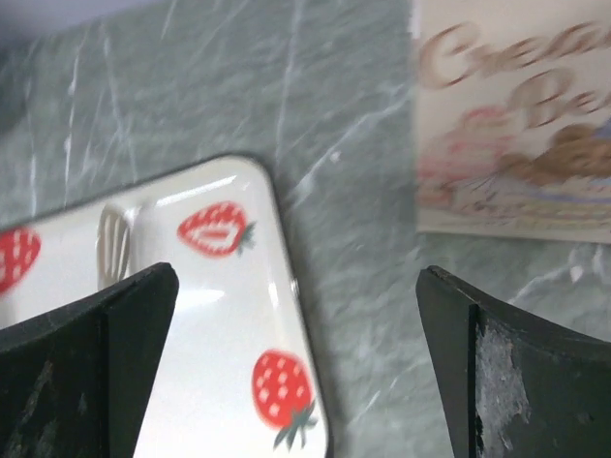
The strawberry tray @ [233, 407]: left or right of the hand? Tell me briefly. Left, as far as I can tell.
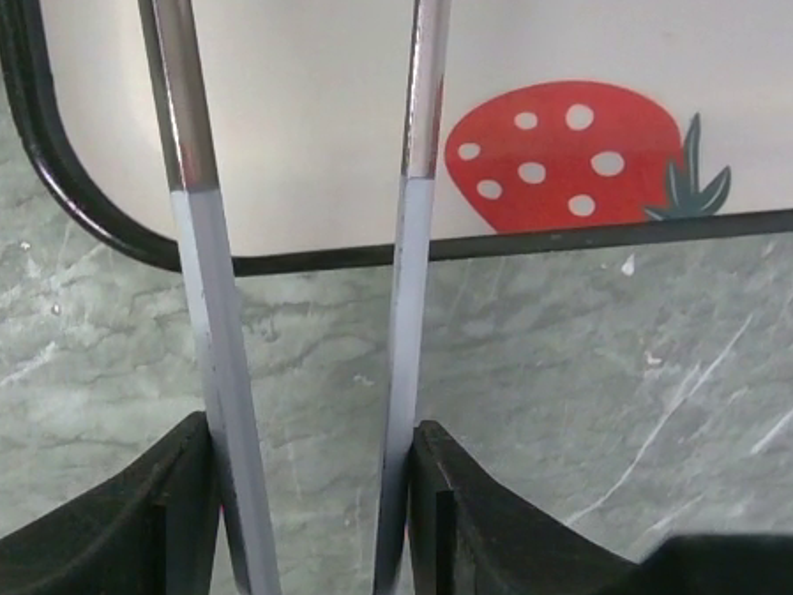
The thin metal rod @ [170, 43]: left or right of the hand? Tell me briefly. Left, as far as I can tell.
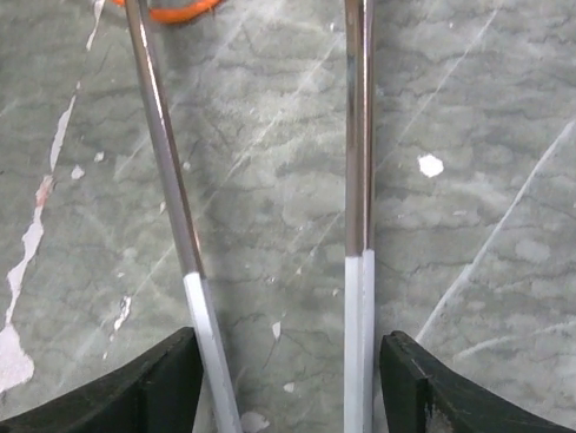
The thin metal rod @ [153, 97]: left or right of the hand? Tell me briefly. Left, as far as I can tell.
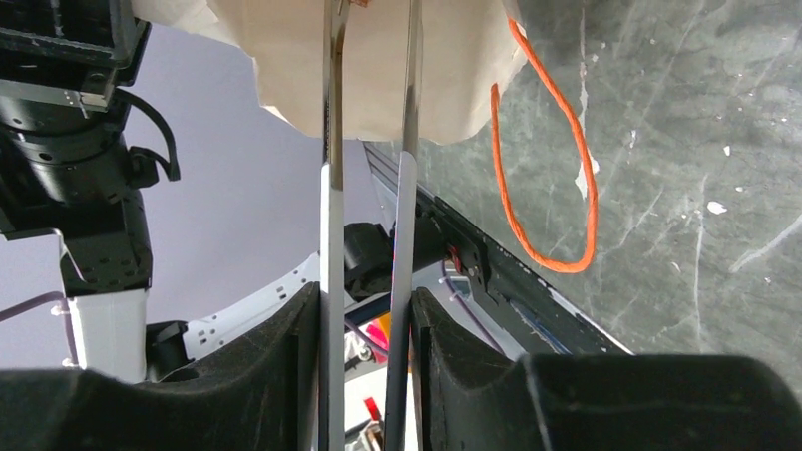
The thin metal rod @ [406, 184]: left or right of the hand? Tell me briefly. Right, as far as I can tell.
